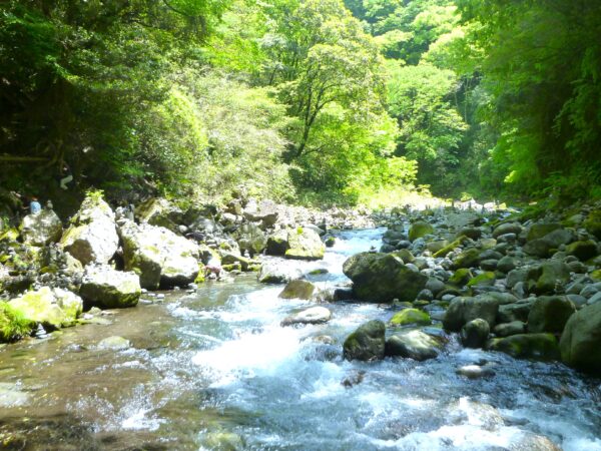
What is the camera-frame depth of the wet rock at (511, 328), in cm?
521.9
